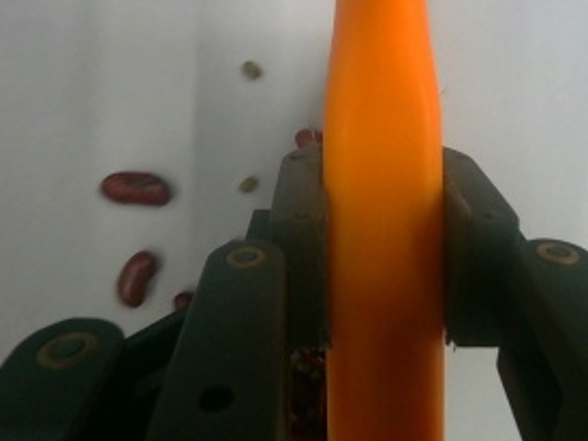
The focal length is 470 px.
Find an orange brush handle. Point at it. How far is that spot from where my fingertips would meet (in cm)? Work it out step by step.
Where the fingertips would meet: pixel (376, 217), depth ≈ 11.2 cm
Orange brush handle: pixel (381, 116), depth ≈ 7.1 cm
Forward = object depth - fingertip depth = 7.1 - 11.2 = -4.1 cm
Right of the fingertips ≈ -0.2 cm
Down from the fingertips ≈ -1.8 cm
Distance = sqrt(forward^2 + right^2 + down^2) = sqrt((-4.1)^2 + (-0.2)^2 + (-1.8)^2) = 4.5 cm
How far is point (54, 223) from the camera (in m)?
0.12
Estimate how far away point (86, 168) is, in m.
0.12
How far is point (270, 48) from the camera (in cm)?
13.5
